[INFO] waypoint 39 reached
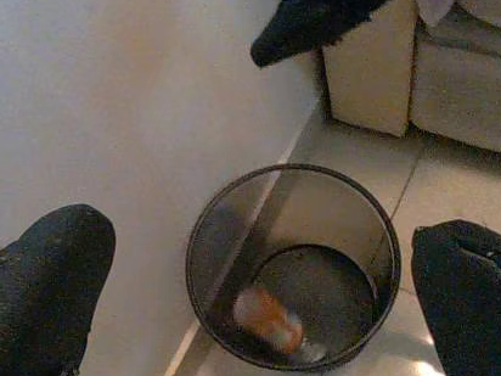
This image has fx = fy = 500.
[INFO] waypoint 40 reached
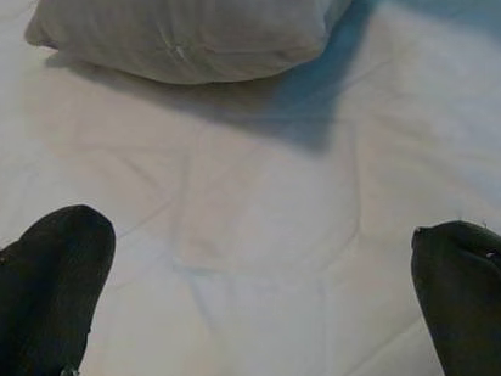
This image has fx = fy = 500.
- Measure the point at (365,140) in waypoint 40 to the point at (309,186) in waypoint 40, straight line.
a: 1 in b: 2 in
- b
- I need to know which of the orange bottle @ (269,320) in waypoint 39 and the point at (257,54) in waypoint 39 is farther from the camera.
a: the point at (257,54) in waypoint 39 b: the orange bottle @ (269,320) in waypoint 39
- b
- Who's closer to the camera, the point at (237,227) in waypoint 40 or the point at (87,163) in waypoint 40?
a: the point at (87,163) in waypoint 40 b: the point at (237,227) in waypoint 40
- b
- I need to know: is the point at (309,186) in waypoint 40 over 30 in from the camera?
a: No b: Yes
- a
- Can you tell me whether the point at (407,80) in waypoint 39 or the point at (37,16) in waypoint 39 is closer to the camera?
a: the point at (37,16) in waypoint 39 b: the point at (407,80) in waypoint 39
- a
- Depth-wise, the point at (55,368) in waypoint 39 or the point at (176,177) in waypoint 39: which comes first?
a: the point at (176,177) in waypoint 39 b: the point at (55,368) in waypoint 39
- b
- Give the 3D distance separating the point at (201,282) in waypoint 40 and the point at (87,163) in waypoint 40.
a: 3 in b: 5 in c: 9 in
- b
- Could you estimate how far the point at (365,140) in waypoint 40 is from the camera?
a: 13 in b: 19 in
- a
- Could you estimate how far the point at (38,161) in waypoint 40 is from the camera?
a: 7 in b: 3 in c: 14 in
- c
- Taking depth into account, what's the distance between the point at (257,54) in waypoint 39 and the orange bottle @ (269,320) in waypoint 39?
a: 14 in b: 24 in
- b
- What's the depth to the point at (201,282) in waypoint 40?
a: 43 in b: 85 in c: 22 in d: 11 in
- d
